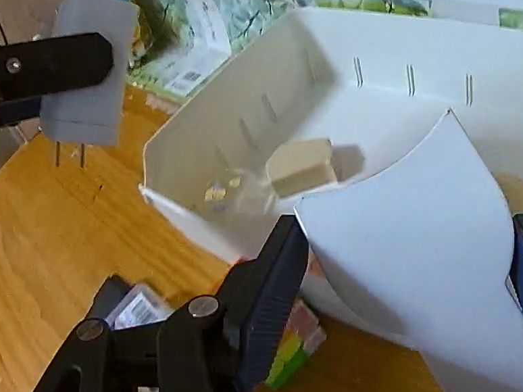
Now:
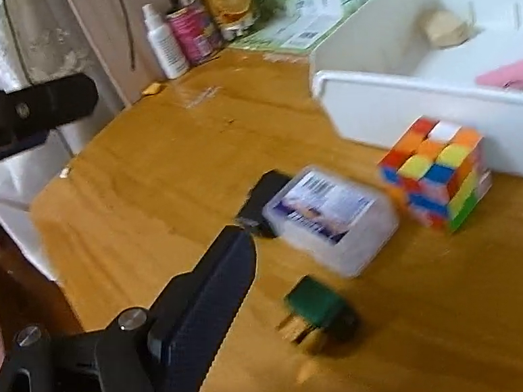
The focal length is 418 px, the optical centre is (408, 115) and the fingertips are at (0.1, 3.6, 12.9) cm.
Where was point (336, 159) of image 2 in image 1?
[180, 264]
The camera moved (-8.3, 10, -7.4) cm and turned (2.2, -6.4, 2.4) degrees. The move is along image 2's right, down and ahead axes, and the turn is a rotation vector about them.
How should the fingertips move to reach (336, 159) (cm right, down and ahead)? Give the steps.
In image 1: (180, 264)
Lens distortion: too large to triangulate
Depth by eye ≈ 38.3 cm
Right of the camera = (x − centre x) × depth ÷ focal length = (336 − 408) × 38.3 ÷ 418 = -6.6 cm
Down from the camera = (y − centre y) × depth ÷ focal length = (159 − 115) × 38.3 ÷ 418 = 4.0 cm
From the fingertips = (right, down, depth) − fingertips = (-6.6, 4.0, 38.3) − (0.1, 3.6, 12.9) = (-6.7, 0.4, 25.4) cm
Between the fingers? no
